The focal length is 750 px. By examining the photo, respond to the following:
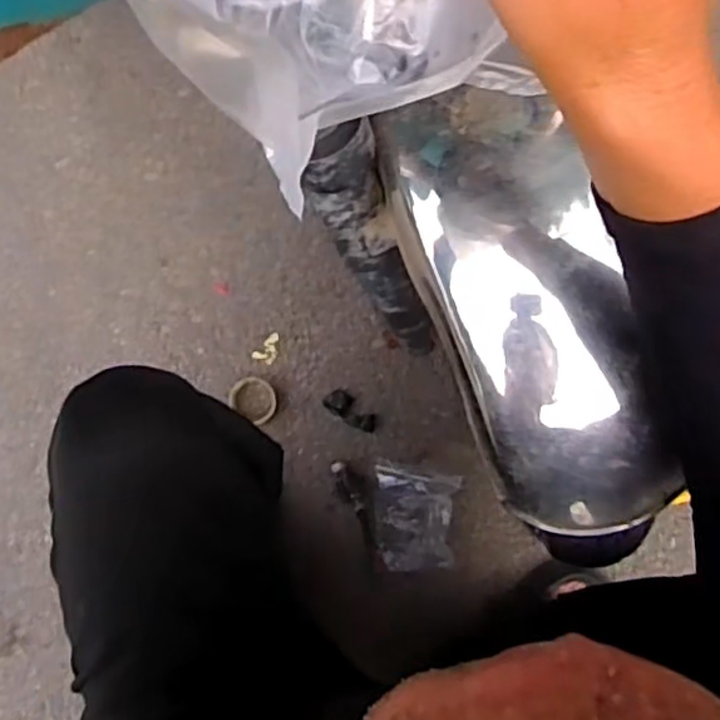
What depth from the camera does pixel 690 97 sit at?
0.652ft

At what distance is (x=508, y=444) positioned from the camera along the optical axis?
39.4cm

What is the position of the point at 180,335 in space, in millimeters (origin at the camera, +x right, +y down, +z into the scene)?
(-210, -29, 876)

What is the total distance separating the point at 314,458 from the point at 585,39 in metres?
0.707

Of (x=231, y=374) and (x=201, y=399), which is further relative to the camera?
(x=231, y=374)

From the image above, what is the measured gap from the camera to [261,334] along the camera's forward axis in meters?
0.869

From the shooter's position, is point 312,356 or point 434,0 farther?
point 312,356

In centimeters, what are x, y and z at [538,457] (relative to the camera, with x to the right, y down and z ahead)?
(9.3, 5.1, 39.1)

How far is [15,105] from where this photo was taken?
902 mm

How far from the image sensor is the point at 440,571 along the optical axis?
843 millimetres

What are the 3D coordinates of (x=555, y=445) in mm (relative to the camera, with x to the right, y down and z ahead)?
(101, 44, 388)

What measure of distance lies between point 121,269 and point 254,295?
6.52 inches

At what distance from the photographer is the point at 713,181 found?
21.4cm

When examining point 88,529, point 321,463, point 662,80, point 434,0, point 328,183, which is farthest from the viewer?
point 321,463

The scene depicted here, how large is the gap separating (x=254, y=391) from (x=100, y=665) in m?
0.375

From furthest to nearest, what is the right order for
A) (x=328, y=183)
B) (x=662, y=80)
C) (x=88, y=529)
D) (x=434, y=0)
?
(x=88, y=529), (x=328, y=183), (x=434, y=0), (x=662, y=80)

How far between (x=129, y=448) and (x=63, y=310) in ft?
1.428

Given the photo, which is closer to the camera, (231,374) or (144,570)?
(144,570)

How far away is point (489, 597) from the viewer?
0.847 metres

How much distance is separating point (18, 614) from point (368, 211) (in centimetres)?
69.4

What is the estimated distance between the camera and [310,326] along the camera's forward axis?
86.7cm

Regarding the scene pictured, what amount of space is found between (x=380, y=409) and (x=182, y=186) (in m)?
0.352

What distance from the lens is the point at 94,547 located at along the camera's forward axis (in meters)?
0.521
